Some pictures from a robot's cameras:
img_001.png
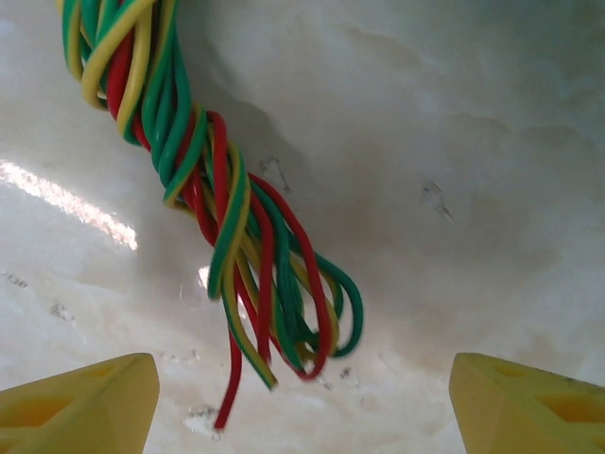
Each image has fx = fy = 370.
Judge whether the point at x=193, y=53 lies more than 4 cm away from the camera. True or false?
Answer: True
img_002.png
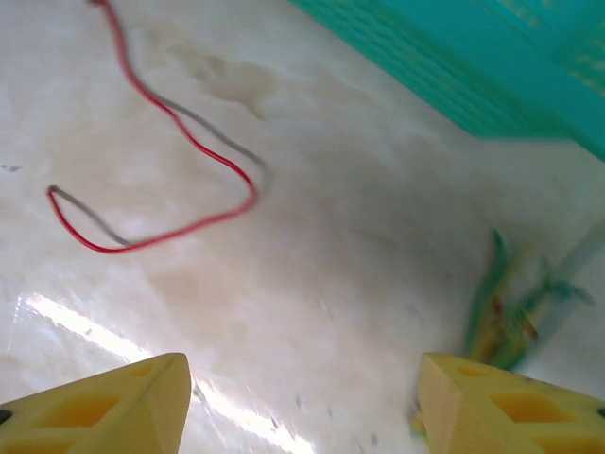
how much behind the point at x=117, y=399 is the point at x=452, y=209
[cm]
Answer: Estimated 13.9 cm.
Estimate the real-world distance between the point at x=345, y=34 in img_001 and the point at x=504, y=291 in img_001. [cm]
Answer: The distance is about 10.4 cm.
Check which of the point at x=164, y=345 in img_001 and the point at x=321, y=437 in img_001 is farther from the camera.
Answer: It's the point at x=321, y=437 in img_001.
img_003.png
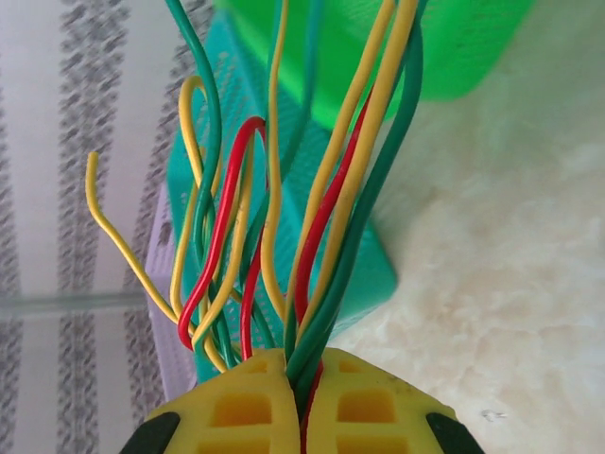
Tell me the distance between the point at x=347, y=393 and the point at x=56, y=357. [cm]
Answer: roughly 92.0 cm
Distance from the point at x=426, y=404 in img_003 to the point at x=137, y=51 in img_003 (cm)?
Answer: They're about 56.4 cm apart.
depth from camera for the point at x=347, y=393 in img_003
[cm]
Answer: The point at x=347, y=393 in img_003 sits about 7.1 cm away.
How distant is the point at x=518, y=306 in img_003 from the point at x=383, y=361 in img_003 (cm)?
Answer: 13.0 cm or so.
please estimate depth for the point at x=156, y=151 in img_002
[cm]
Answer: Its depth is about 19.8 cm.
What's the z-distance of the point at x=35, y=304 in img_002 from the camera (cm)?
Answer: It's roughly 19.1 cm from the lens.
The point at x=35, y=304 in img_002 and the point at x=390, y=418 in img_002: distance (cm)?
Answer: I'd say 19.8 cm.
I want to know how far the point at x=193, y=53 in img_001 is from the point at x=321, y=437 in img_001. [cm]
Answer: Approximately 14.3 cm.
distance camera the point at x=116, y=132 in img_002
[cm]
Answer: I'd say 19.6 cm.
